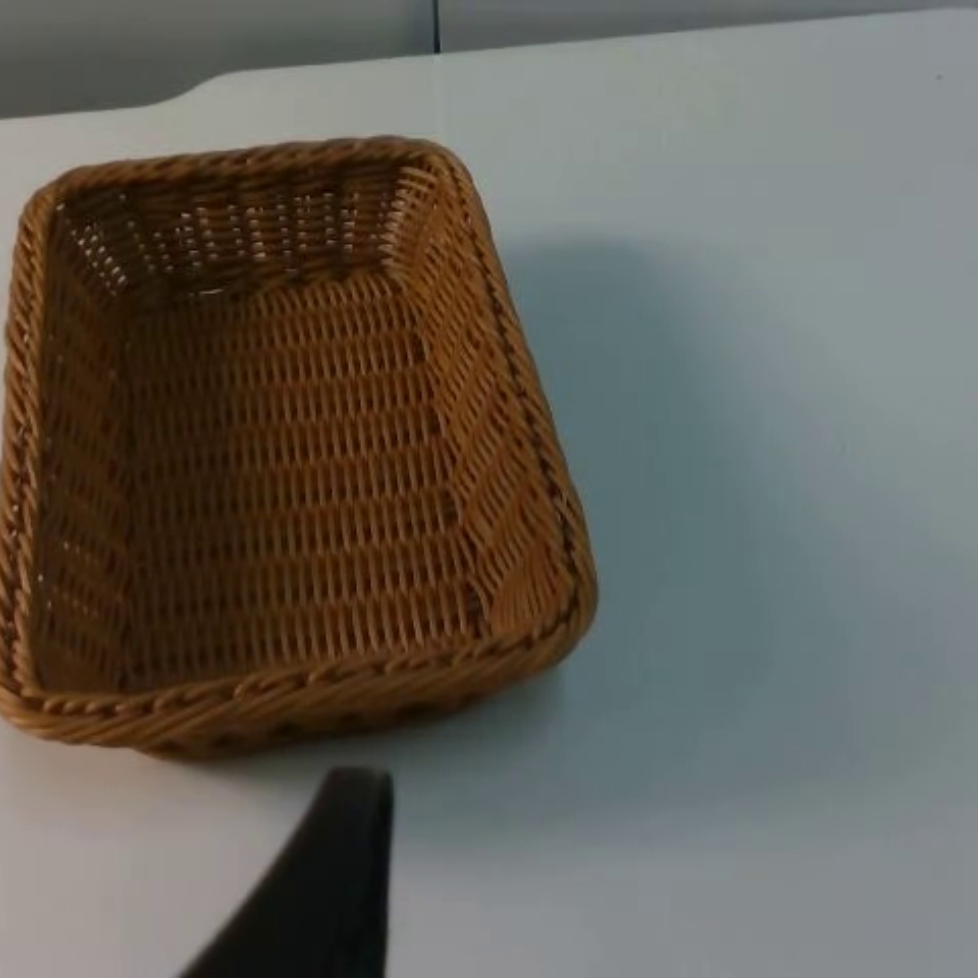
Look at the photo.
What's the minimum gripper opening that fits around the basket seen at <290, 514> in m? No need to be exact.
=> 0.20
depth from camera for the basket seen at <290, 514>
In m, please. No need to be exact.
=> 0.51
